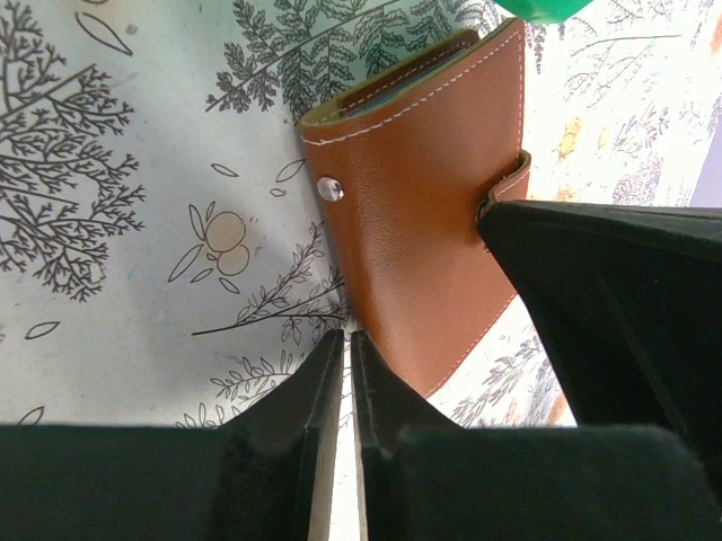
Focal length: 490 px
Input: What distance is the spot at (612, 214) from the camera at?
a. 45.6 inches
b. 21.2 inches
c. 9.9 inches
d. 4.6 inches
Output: d
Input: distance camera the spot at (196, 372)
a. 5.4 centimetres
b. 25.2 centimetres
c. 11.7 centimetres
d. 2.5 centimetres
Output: c
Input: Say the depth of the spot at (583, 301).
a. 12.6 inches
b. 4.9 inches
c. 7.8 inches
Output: b
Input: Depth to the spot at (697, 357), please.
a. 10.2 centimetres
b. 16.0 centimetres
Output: a
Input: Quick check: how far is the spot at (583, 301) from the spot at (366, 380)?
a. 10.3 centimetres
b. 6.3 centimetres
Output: b
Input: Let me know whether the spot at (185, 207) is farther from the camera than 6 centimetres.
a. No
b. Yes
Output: b
